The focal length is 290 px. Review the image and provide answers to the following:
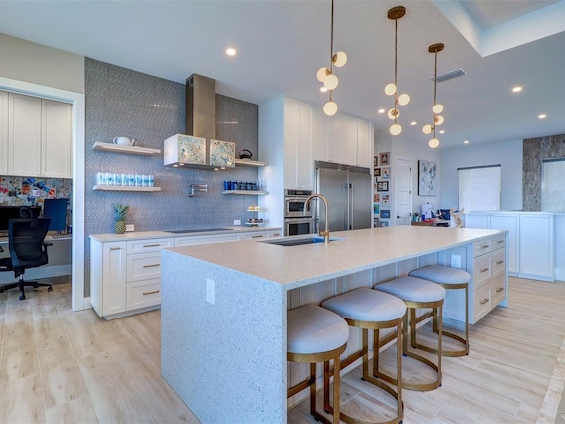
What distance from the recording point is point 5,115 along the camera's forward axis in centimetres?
385

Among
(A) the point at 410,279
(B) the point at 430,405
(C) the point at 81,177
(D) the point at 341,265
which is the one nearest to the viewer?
(D) the point at 341,265

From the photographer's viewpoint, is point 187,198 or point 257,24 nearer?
point 257,24

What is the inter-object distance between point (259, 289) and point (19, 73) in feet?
11.3

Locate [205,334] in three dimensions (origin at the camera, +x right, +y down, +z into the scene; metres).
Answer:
(-0.40, 0.64, 1.49)

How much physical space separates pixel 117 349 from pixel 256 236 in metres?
2.11

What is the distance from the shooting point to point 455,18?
2.68 m

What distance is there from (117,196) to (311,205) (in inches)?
108

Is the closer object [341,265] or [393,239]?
[341,265]

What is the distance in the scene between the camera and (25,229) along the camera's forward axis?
11.3 feet

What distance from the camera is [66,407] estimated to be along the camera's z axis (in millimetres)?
1606

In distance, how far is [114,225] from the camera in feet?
11.0

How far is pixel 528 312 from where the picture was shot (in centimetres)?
330

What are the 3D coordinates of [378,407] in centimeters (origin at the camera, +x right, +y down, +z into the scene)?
(55, 113, 171)

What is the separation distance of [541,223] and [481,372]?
3664 millimetres

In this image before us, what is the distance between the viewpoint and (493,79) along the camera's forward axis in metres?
3.81

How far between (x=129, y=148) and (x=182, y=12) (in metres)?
1.55

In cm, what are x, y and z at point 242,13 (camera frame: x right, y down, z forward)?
(-34, -167, 244)

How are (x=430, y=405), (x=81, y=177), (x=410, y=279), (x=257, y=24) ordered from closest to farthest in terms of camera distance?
(x=430, y=405) < (x=410, y=279) < (x=257, y=24) < (x=81, y=177)

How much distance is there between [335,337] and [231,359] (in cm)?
49

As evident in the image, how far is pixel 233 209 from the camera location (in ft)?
14.7

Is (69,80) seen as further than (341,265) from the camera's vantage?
Yes

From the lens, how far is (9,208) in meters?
4.04
